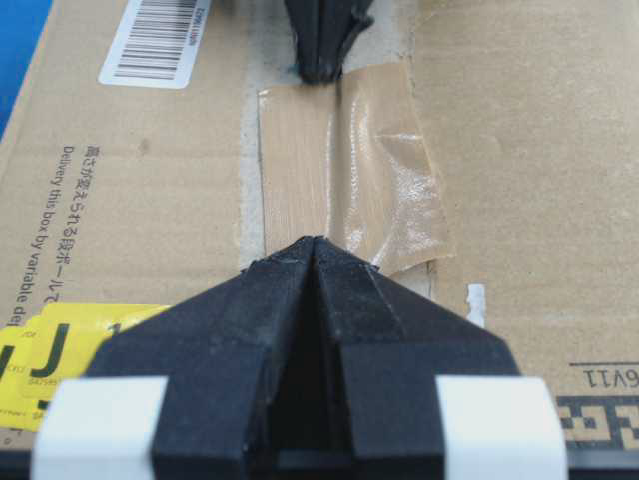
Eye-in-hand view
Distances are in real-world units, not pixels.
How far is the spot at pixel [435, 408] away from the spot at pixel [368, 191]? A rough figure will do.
I get 9 cm.
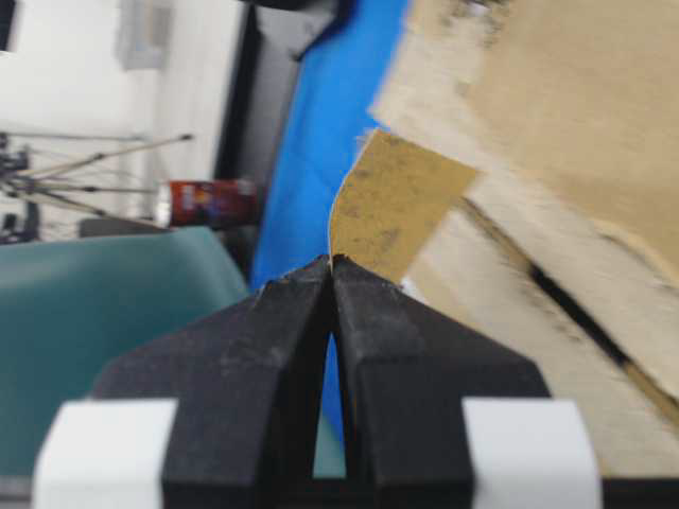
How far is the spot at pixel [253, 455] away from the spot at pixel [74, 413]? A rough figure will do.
I get 2 cm.
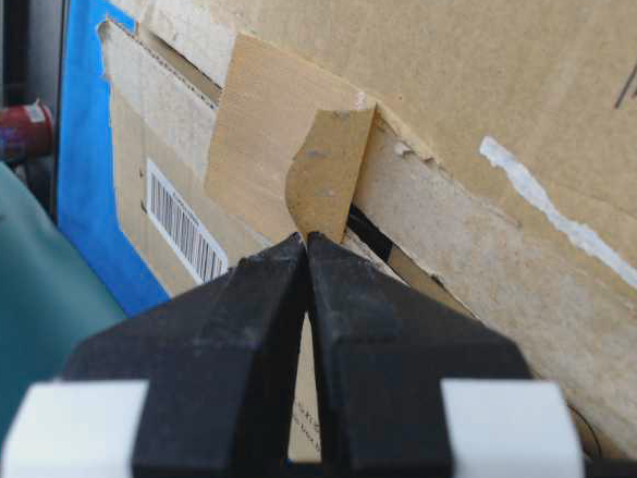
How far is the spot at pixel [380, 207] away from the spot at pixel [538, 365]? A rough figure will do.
I get 5 cm.
